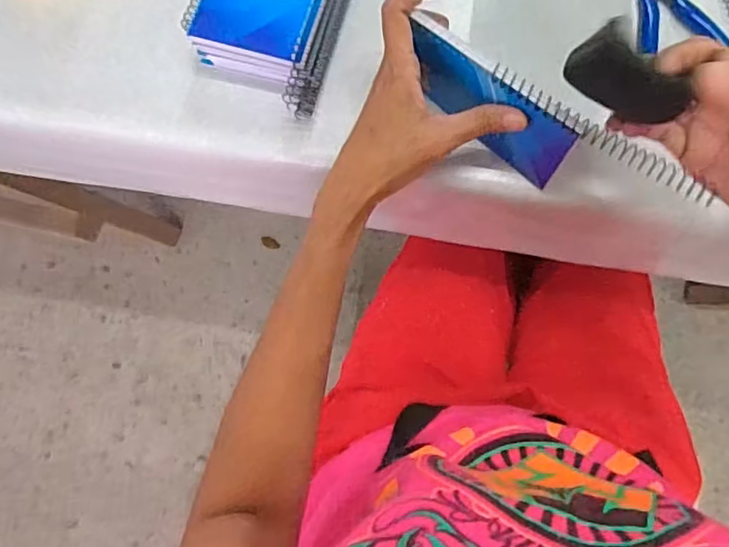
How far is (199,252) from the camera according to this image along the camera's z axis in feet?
3.972

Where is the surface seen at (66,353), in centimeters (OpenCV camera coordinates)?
(-56.4, 14.4, 117.1)

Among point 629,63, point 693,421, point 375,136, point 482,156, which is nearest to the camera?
point 629,63

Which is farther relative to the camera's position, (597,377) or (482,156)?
(597,377)

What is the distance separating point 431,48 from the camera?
39.0 centimetres

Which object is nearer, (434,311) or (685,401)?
(434,311)

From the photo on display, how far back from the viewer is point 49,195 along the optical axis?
986 millimetres

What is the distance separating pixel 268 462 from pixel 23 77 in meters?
0.335

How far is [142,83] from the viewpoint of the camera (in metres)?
0.434

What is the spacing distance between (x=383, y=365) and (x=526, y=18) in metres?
0.334

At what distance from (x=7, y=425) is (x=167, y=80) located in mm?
950

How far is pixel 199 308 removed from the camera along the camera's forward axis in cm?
122.3

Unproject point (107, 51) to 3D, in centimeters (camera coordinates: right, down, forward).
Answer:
(-19.3, -17.0, 43.9)

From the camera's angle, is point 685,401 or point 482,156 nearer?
point 482,156

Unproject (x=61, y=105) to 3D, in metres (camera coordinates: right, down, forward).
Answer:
(-0.223, -0.127, 0.436)

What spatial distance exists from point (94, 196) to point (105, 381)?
357mm

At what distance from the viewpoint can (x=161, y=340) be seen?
120.2 cm

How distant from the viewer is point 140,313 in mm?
1191

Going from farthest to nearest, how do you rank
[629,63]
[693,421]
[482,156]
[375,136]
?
[693,421]
[482,156]
[375,136]
[629,63]

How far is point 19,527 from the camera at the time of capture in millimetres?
1104

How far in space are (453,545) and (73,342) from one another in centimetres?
108.7

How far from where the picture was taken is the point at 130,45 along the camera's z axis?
1.436 ft

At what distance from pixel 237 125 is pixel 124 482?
0.940 meters
